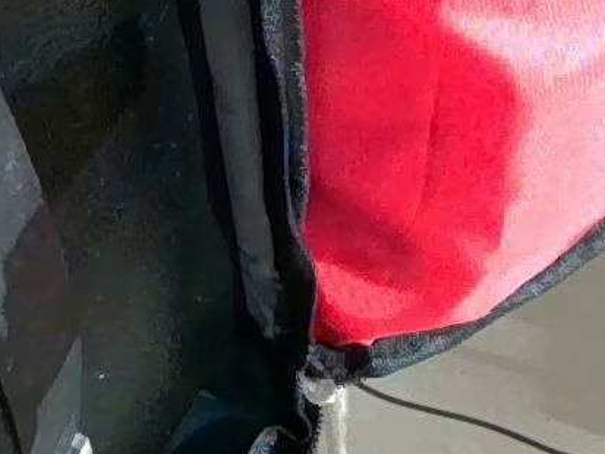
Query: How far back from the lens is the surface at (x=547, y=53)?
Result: 21.2 centimeters.
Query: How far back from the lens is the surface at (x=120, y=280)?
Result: 18.5 centimeters.
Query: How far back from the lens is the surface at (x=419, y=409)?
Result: 65.6 centimeters.
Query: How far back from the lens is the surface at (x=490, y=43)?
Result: 20.1 centimeters.
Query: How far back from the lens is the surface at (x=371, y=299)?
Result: 25.6 centimeters.
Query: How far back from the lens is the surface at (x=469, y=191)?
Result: 23.1 centimeters.
